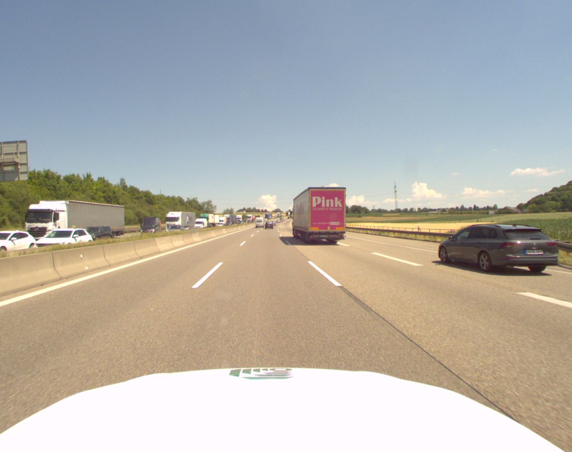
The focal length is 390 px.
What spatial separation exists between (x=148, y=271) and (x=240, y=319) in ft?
24.8

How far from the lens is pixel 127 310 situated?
22.2 ft

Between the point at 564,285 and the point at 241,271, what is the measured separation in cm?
853

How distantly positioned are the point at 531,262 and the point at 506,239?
3.82ft

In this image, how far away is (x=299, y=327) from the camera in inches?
224

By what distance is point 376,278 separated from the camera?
10.9m

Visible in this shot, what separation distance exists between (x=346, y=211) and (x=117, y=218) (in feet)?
103

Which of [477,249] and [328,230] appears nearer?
[477,249]

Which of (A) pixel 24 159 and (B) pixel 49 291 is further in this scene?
(A) pixel 24 159

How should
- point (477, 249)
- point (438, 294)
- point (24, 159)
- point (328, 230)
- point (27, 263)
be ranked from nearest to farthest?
1. point (438, 294)
2. point (27, 263)
3. point (477, 249)
4. point (328, 230)
5. point (24, 159)

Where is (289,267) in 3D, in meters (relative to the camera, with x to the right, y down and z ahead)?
(0.06, 1.44, 13.69)

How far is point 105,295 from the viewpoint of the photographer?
8.24 m

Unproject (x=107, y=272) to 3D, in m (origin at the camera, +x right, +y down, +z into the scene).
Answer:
(-5.93, 1.53, 12.32)

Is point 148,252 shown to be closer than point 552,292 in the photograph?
No

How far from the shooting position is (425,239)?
3335cm

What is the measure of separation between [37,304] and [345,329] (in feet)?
19.8

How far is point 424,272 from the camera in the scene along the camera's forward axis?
1214 cm

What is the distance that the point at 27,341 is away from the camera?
195 inches

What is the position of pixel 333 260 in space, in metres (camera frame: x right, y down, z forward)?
(1.91, 1.42, 16.13)

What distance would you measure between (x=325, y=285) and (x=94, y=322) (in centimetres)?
546

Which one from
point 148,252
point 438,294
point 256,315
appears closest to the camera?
point 256,315

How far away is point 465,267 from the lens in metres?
13.6

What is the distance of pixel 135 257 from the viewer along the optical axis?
1706 cm
